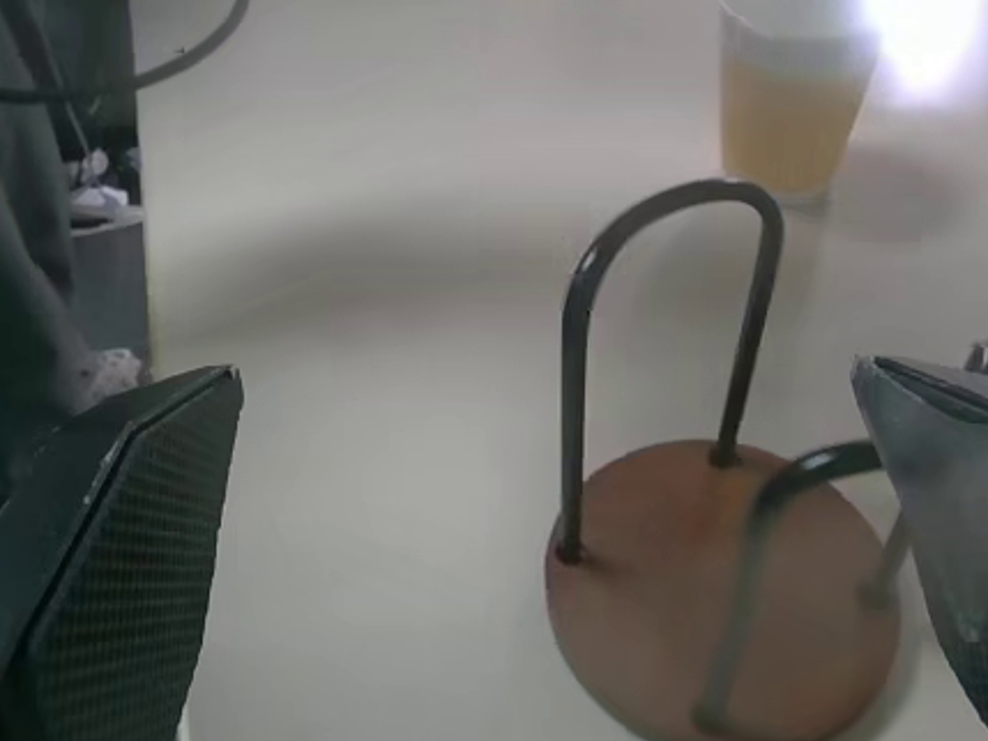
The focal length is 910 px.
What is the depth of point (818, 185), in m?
0.416
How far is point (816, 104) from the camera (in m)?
0.383
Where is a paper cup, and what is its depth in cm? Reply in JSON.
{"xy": [798, 33], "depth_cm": 39.3}
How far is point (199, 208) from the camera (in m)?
0.449
